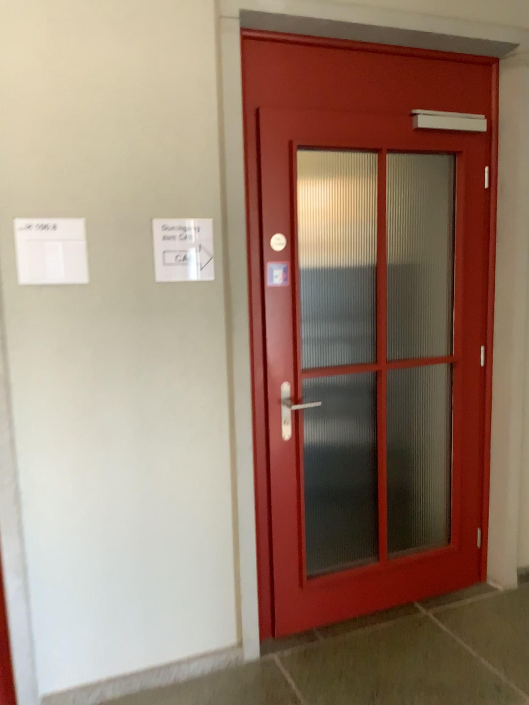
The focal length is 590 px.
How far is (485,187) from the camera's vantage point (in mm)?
2586

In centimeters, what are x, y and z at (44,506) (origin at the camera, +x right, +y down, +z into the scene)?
(-74, 55, 201)

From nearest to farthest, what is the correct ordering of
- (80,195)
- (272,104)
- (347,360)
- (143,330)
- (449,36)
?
1. (80,195)
2. (143,330)
3. (272,104)
4. (449,36)
5. (347,360)

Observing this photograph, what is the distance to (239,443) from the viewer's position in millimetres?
2254

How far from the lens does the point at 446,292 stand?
2.89 metres

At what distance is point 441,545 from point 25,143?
8.00 feet

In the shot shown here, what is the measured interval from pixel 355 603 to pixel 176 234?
175 centimetres

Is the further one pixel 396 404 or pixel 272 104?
pixel 396 404

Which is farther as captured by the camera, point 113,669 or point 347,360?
point 347,360

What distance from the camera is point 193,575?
2242 mm

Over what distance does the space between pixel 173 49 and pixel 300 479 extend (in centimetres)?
165

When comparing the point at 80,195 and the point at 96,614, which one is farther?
the point at 96,614

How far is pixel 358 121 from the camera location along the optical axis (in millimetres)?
2338

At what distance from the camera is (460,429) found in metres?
2.75

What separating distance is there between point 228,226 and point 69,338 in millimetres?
677

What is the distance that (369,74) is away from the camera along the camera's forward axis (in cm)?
234

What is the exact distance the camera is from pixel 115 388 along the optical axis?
2.06m

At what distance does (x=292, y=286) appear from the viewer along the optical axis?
2.29 meters

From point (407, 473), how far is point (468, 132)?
1.64m

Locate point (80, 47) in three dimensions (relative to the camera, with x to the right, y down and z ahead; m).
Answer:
(-0.58, -0.95, 1.88)

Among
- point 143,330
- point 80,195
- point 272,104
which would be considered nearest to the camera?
point 80,195

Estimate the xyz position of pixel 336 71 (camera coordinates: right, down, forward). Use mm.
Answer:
(282, -1058, 2287)

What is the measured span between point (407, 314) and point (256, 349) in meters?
1.03
